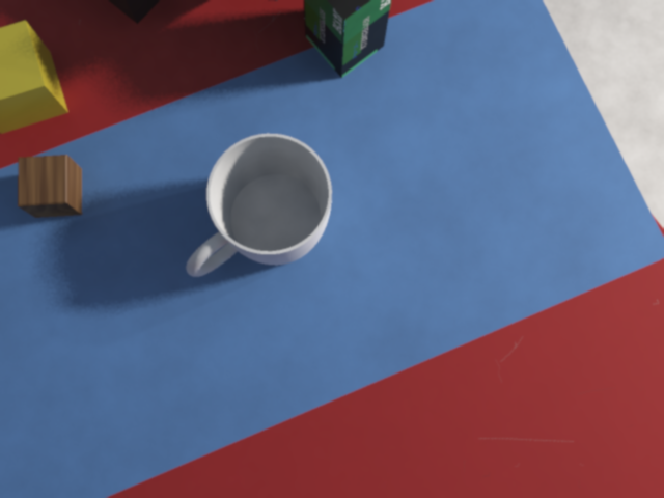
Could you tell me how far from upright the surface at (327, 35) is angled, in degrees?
0
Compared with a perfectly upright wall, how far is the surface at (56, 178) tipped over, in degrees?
90
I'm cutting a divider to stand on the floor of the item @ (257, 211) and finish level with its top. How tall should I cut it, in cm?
8
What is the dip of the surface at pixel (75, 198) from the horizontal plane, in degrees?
90
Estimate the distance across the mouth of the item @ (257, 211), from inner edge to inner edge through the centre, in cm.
8
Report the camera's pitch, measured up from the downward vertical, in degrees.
11
